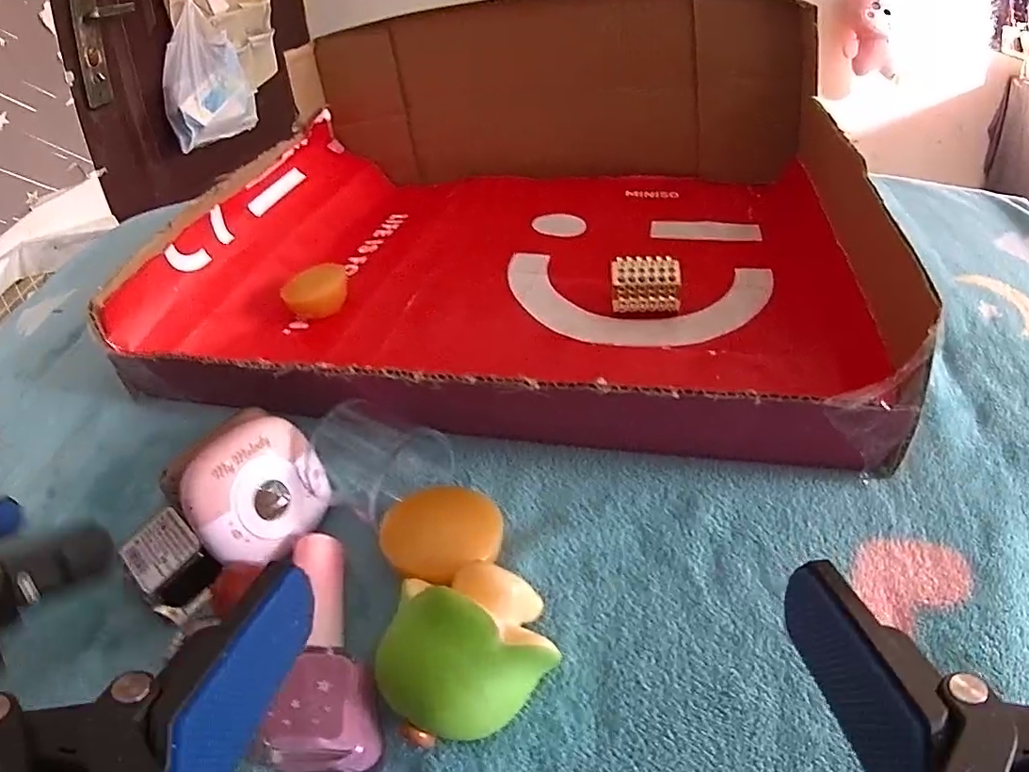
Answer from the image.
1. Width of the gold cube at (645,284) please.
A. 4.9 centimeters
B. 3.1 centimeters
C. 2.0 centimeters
B. 3.1 centimeters
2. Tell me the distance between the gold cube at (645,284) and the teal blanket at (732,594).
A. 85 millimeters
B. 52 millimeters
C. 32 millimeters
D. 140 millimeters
D. 140 millimeters
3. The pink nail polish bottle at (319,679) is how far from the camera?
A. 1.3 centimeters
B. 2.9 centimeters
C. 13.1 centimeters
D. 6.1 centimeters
C. 13.1 centimeters
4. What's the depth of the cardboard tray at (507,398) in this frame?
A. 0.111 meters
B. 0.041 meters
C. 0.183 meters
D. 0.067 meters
C. 0.183 meters
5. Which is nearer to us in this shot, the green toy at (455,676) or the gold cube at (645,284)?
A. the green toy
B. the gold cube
A. the green toy
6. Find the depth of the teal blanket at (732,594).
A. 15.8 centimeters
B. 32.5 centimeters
A. 15.8 centimeters
